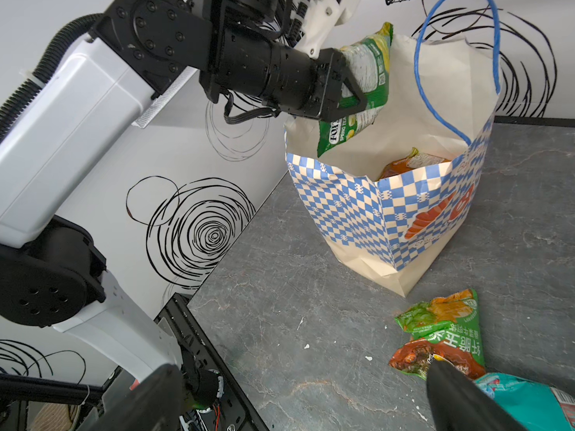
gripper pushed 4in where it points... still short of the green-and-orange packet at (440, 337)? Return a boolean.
True
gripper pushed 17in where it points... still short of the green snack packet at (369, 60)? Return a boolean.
False
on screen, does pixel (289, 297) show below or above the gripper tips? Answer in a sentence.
In the photo, pixel (289, 297) is above the gripper tips.
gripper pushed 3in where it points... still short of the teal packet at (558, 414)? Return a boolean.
True
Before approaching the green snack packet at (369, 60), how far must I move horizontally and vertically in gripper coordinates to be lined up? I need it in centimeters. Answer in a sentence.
The sideways and vertical offset from the gripper's axis to the green snack packet at (369, 60) is 8.3cm right and 11.1cm up.
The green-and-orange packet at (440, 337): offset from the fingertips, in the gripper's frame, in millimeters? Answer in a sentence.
The TCP reaches the green-and-orange packet at (440, 337) after a tool-frame translation of 178mm right, 184mm down and 176mm forward.
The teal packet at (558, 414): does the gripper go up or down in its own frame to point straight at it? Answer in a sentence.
For pointing at the teal packet at (558, 414), the required vertical shift in gripper coordinates is down.
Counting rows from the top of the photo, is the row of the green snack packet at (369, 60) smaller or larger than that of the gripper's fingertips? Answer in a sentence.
The row number is smaller for the green snack packet at (369, 60).
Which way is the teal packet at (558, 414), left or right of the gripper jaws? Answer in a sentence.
In the photo, the teal packet at (558, 414) is found to the right of the gripper.
